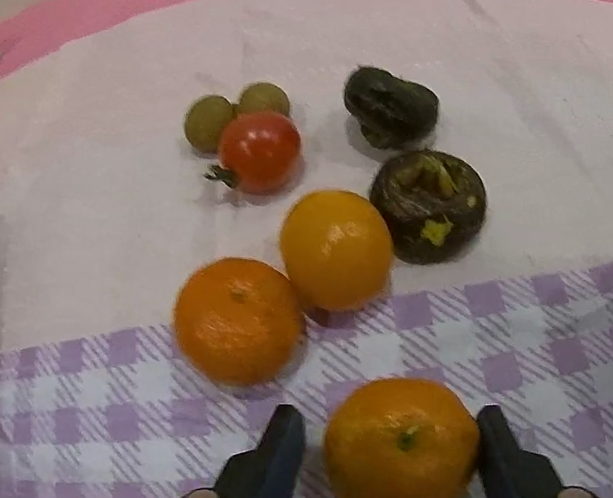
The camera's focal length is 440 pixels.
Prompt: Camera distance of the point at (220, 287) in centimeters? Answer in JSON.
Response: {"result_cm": 11.9}

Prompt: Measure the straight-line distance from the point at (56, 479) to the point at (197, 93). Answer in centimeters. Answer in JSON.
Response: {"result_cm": 18.6}

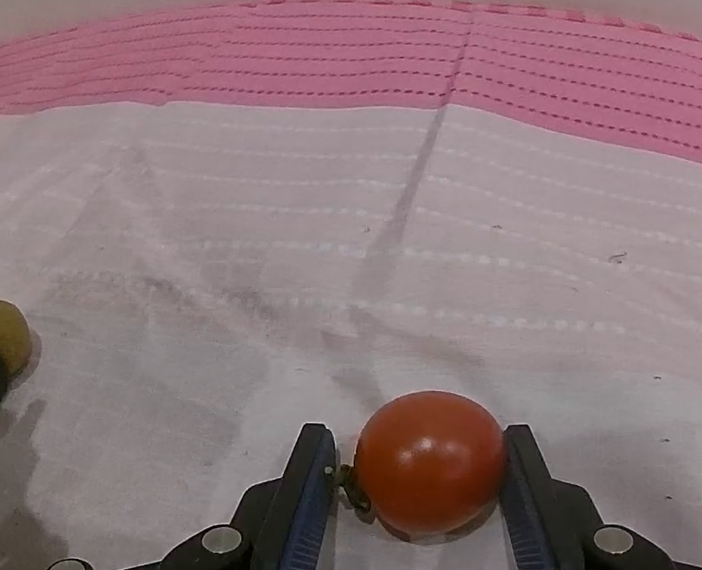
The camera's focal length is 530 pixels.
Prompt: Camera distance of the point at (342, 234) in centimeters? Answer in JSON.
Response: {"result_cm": 17.7}

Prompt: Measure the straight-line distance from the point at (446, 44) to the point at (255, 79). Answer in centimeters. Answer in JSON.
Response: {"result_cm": 10.7}

